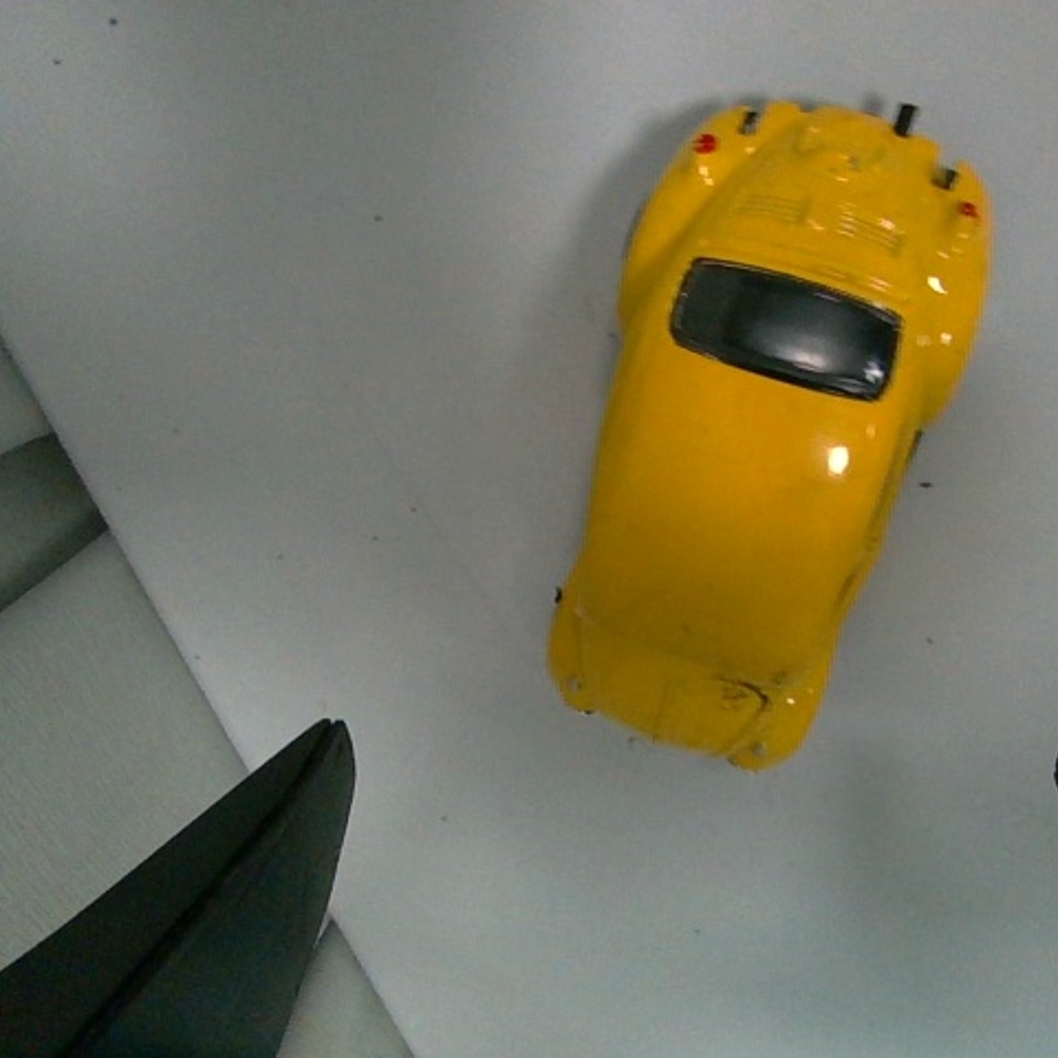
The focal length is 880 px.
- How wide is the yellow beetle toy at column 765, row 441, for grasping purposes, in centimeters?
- approximately 3.7 cm
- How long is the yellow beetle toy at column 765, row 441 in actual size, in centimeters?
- approximately 9.4 cm
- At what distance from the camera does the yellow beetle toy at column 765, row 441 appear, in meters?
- approximately 0.103 m
